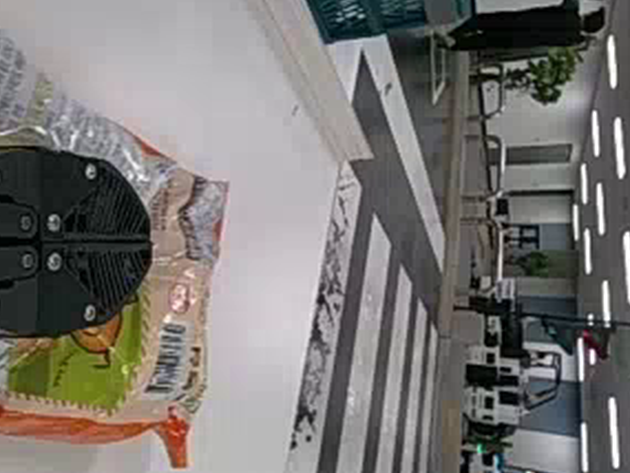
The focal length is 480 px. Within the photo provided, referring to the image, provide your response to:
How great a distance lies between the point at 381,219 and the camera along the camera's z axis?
3644 millimetres

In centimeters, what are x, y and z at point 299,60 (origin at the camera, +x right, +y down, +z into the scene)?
(-1.6, -17.3, 47.2)

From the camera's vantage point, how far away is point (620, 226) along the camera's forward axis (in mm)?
8702

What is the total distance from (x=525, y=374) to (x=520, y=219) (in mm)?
4843

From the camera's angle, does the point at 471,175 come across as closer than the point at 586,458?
Yes

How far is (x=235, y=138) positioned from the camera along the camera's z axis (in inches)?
15.53

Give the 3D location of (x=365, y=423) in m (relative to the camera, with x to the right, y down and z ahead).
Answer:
(0.352, 1.309, 3.359)

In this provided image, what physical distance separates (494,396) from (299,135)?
9043 mm

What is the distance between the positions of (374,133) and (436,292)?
321.1 centimetres

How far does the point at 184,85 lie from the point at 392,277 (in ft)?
12.350

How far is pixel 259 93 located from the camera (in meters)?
0.431

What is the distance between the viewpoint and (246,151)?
412mm

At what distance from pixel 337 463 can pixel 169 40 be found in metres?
2.911

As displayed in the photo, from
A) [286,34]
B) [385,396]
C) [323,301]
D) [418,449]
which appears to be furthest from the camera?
[418,449]

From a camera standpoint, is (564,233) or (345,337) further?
(564,233)

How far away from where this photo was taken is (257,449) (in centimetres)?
42.5

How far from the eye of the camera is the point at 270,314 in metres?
0.450

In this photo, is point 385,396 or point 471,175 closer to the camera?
point 385,396

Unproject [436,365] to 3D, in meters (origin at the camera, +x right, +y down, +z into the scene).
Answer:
(1.551, 1.661, 6.191)

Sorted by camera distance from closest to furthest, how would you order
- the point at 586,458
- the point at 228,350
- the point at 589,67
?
the point at 228,350, the point at 589,67, the point at 586,458

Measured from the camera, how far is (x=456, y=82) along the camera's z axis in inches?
305.95

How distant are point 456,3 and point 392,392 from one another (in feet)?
12.804

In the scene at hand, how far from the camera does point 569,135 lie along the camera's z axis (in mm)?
11830
